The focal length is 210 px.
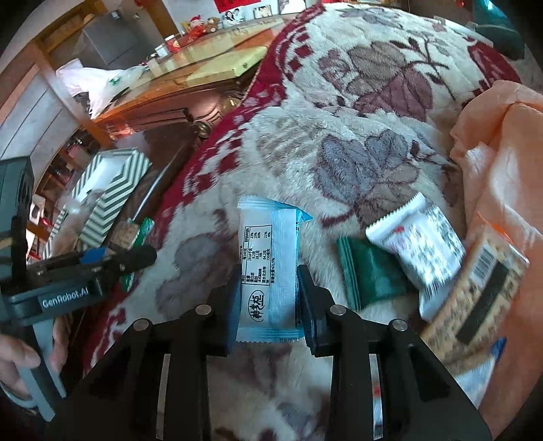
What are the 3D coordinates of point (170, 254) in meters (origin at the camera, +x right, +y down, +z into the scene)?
(-0.094, 0.031, 0.184)

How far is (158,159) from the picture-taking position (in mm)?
267

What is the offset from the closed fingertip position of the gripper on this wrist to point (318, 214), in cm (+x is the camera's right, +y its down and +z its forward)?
(3.8, -4.3, 3.3)

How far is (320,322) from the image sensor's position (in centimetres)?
7.4

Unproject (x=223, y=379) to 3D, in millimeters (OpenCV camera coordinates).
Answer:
(-33, 115, 119)

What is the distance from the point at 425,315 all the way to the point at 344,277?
0.215 ft

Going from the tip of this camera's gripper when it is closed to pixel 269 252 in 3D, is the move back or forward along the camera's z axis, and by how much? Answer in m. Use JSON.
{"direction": "back", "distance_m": 0.024}

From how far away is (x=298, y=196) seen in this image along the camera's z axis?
17.5cm

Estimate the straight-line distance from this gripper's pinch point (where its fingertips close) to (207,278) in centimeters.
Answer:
5.8

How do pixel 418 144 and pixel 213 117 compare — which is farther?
pixel 213 117

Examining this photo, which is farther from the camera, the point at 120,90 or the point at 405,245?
the point at 120,90

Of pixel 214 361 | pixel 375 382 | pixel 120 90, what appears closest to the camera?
pixel 375 382

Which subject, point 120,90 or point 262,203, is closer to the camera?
point 262,203

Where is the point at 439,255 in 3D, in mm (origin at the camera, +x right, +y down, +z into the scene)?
(110, 21, 100)

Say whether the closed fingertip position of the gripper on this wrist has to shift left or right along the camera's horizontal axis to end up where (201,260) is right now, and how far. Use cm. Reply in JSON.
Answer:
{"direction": "left", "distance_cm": 5.9}

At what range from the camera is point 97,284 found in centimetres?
9.0

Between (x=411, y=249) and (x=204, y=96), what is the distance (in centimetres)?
58.9

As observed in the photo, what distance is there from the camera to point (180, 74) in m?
0.47

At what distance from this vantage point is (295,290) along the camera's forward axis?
0.334 ft

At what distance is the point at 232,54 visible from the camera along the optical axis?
1.366 ft

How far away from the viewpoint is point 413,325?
0.358 feet

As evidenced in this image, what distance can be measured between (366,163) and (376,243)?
9.2cm

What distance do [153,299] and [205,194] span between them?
11.6 centimetres

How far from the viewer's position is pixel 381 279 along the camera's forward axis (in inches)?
4.78

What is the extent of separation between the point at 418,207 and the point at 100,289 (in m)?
0.22

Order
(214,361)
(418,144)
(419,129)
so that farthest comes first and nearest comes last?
(419,129) > (418,144) > (214,361)

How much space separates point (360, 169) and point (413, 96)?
167 millimetres
